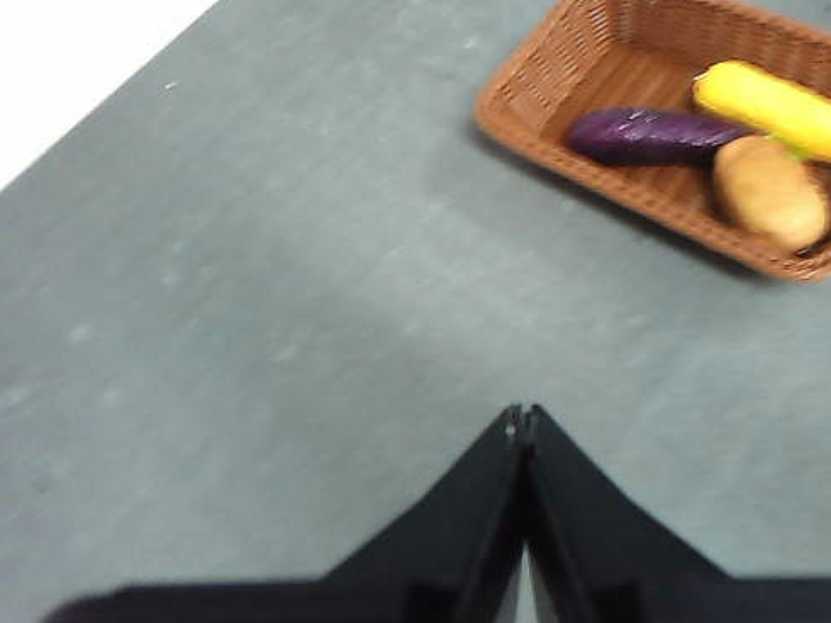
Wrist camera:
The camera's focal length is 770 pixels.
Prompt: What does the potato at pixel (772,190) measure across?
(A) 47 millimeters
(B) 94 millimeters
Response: B

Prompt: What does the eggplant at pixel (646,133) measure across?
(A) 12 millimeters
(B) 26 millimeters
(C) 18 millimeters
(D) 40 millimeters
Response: D

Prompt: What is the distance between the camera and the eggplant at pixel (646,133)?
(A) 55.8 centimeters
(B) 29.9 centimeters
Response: A

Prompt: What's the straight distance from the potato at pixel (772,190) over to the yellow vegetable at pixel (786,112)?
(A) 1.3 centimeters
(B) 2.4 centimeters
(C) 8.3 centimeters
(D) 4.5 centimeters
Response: C

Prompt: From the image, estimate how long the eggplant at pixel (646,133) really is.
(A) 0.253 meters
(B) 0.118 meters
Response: B

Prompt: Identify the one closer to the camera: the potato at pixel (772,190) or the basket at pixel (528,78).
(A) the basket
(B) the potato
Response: B

